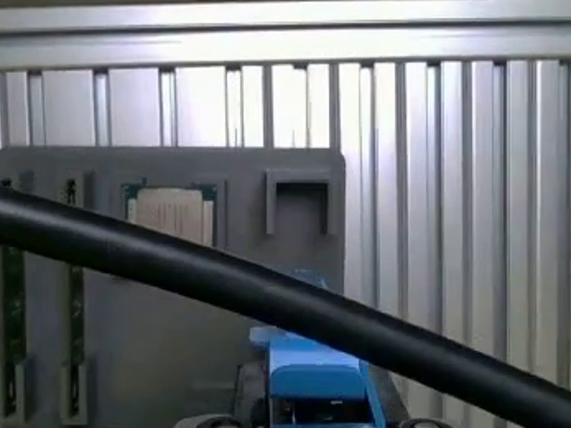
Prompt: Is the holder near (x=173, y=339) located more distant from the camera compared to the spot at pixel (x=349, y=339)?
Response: yes

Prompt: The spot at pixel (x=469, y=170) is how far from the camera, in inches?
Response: 15.7 in.

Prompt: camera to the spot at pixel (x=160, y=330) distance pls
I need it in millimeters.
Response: Depth: 383 mm.

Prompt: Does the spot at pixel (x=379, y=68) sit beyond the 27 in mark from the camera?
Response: no

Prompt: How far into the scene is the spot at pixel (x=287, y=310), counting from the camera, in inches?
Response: It's 3.4 in away.

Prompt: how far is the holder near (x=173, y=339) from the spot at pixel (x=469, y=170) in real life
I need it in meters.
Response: That's roughly 0.206 m.

